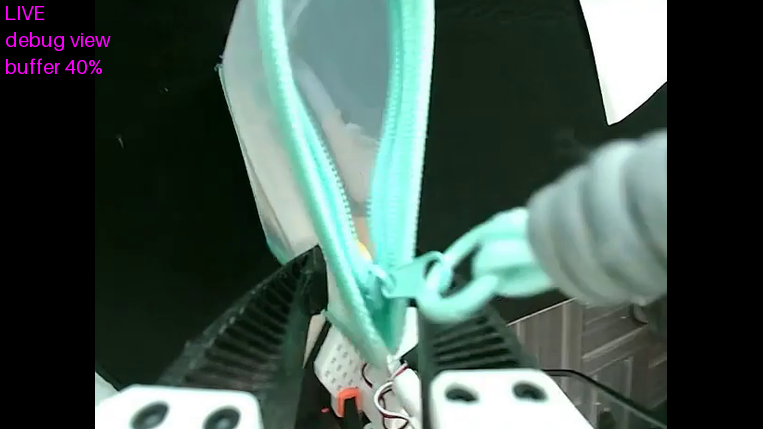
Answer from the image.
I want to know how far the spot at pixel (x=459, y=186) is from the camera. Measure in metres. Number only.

0.362

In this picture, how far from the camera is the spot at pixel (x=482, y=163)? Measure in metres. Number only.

0.370

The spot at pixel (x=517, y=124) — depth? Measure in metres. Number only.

0.384

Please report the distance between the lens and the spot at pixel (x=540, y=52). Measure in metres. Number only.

0.405

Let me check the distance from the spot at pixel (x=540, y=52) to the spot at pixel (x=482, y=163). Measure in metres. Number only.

0.133

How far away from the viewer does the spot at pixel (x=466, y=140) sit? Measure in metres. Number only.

0.374

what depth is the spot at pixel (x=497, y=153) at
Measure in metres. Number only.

0.374

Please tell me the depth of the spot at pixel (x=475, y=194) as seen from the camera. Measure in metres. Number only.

0.362

